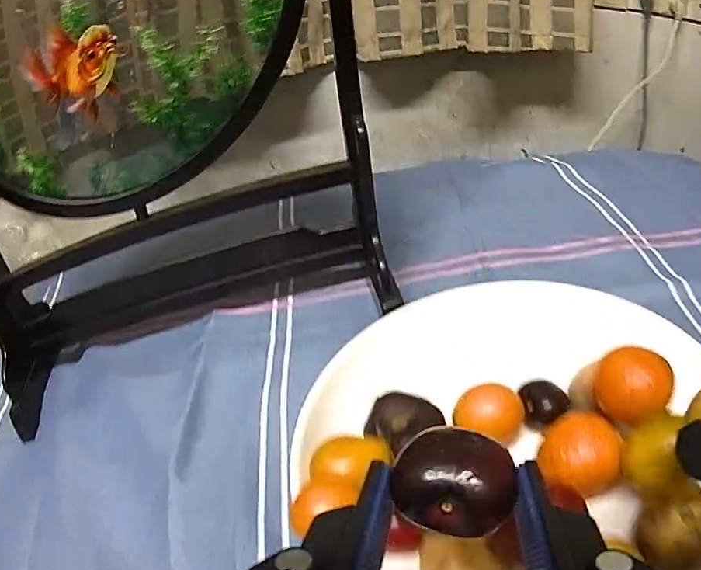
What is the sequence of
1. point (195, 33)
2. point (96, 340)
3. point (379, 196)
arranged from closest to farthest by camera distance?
1. point (195, 33)
2. point (96, 340)
3. point (379, 196)

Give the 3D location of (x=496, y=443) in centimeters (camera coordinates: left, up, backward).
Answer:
(-3.6, -4.0, -11.1)

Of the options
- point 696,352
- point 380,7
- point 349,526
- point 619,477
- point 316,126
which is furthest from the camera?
point 316,126

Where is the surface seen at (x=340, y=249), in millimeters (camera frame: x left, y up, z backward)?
(8, 28, -380)

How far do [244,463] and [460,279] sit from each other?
0.210 meters

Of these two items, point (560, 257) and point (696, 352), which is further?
point (560, 257)

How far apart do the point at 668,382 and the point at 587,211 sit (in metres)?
0.259

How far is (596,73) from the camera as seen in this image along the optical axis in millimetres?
885

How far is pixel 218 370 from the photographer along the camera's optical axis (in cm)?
34.4

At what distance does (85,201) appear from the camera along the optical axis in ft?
1.067

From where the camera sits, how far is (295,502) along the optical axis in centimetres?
18.3

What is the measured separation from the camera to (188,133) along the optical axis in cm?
31.8

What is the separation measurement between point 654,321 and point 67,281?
59.6cm

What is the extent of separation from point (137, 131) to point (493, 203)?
1.070 ft

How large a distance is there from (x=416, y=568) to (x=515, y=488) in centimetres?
12.4

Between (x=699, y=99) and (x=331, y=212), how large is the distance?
1.013m

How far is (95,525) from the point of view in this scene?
0.815 feet

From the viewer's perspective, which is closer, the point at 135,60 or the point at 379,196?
the point at 135,60

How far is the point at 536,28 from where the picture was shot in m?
0.756

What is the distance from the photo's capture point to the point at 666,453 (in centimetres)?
16.0

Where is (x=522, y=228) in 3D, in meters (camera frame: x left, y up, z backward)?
(-0.150, 0.053, -0.405)

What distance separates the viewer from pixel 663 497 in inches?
6.48

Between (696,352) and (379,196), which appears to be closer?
(696,352)
